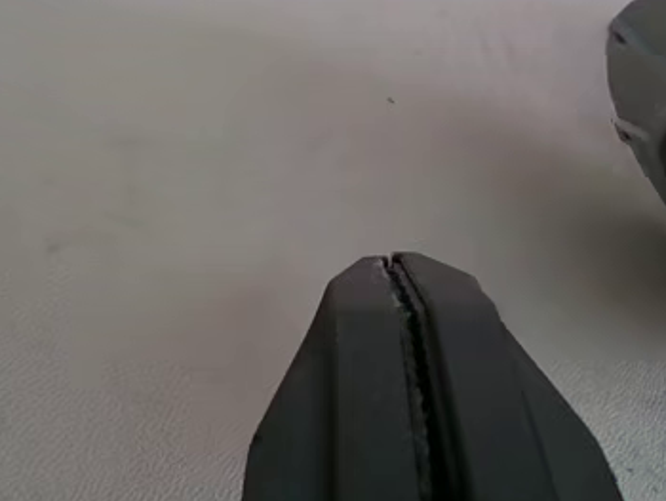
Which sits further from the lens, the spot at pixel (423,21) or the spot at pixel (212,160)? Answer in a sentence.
Given the spot at pixel (212,160) and the spot at pixel (423,21), the farther one from the lens is the spot at pixel (423,21).
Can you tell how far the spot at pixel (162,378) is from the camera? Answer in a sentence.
The camera is separated from the spot at pixel (162,378) by 127 mm.
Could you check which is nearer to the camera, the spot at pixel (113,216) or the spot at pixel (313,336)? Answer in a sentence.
Out of the spot at pixel (113,216) and the spot at pixel (313,336), closest to the camera is the spot at pixel (313,336).
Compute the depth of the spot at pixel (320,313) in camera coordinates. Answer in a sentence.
Along the camera's viewing axis, the spot at pixel (320,313) is 79 mm out.
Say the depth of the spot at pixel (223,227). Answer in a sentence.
In this image, the depth of the spot at pixel (223,227) is roughly 144 mm.
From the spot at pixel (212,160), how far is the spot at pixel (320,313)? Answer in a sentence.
The direct distance between the spot at pixel (212,160) and the spot at pixel (320,313) works out to 79 mm.
